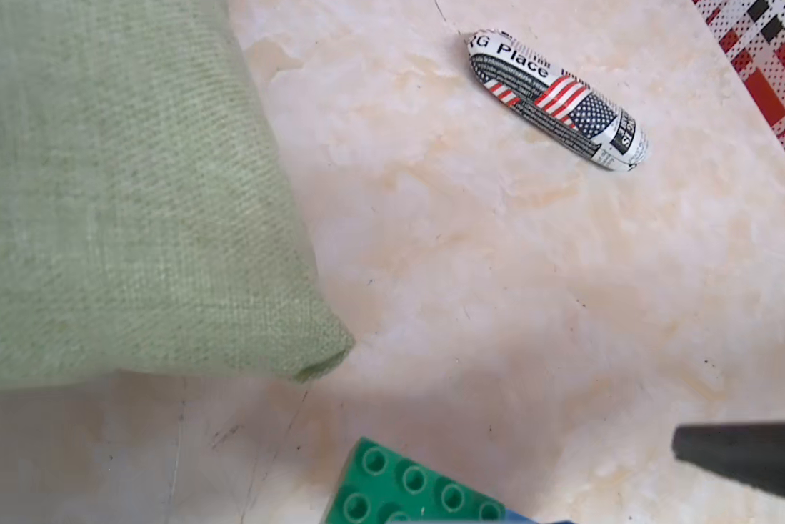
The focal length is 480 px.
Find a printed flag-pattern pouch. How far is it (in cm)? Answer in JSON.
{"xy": [545, 92], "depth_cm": 35.6}
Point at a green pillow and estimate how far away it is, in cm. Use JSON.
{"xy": [31, 209], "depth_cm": 12.2}
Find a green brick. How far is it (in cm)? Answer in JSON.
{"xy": [392, 489], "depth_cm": 17.5}
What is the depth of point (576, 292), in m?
0.34
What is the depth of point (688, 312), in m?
0.38
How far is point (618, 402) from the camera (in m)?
0.32
